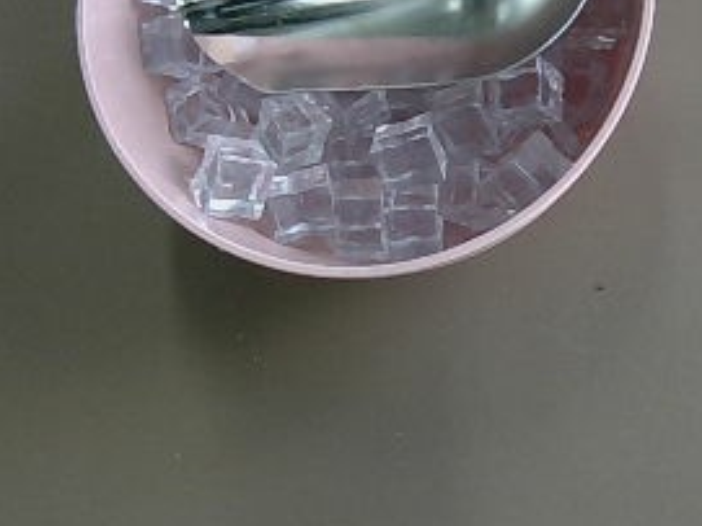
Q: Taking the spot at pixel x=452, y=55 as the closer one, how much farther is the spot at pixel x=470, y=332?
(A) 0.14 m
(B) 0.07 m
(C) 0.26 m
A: B
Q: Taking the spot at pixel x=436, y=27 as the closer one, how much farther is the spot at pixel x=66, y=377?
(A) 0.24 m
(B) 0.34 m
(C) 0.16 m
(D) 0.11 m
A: D
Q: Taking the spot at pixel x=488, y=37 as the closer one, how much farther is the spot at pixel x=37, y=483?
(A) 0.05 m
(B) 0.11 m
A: B
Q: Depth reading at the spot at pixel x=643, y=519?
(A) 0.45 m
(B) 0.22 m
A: A
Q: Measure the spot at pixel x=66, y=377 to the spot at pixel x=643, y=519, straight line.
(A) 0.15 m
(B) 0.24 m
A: B
